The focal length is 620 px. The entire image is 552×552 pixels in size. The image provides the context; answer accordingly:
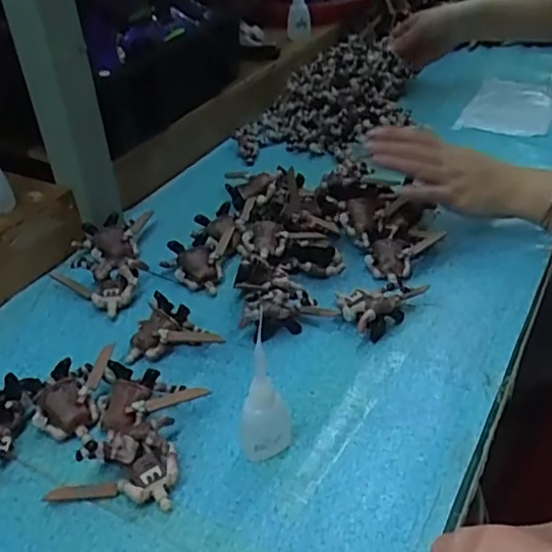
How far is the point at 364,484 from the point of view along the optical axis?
1.298 feet

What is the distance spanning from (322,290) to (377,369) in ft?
0.342

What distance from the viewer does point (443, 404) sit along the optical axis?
0.447 meters

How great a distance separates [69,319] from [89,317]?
17 mm

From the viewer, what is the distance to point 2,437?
41.7cm

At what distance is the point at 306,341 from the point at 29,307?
0.812 ft

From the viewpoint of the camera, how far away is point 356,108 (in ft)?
2.532

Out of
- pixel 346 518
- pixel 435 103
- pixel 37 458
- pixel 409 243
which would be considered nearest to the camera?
pixel 346 518

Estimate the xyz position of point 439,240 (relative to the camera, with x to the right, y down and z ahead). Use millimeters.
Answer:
(153, -33, 577)

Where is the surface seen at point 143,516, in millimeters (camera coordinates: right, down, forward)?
(-83, 150, 381)

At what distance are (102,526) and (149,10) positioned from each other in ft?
1.758

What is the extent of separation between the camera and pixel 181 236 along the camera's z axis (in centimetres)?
60.3

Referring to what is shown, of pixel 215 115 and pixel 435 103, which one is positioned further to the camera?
pixel 435 103

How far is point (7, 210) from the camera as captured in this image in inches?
21.93

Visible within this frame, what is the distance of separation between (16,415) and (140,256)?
20.3 cm

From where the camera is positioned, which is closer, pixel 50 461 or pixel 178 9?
pixel 50 461

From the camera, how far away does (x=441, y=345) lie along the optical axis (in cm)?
49.0

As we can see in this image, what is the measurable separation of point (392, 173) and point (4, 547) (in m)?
0.441

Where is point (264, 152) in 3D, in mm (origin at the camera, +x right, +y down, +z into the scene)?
(-14, -152, 762)

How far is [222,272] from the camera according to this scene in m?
0.561

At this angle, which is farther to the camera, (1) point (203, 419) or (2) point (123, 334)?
(2) point (123, 334)

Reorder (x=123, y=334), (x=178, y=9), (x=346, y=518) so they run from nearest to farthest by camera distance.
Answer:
(x=346, y=518) < (x=123, y=334) < (x=178, y=9)

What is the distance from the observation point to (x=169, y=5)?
2.362ft
